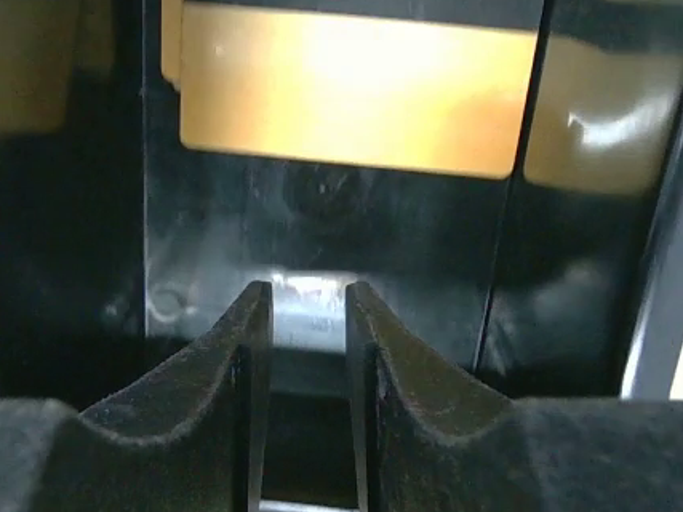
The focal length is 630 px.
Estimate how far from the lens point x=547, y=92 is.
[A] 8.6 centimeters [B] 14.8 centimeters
B
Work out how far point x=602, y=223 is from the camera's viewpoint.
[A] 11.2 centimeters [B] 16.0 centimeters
A
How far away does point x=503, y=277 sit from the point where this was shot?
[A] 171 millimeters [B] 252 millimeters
A
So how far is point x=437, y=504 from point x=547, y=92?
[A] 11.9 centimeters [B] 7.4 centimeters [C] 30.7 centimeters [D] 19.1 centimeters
A
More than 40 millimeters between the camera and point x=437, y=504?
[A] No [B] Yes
B
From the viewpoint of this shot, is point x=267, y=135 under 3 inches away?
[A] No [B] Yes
A
